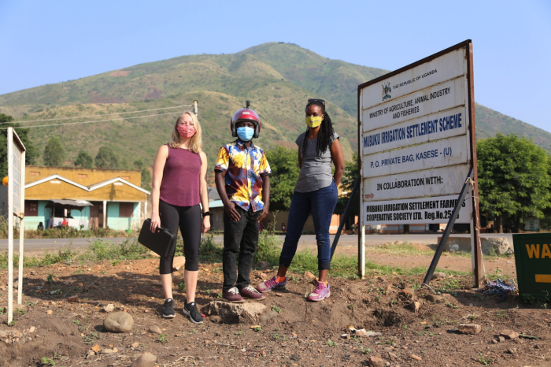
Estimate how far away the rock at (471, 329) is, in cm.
341.2
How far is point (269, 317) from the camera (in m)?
4.141
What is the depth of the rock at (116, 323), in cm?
371.7
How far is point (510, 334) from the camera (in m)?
3.223
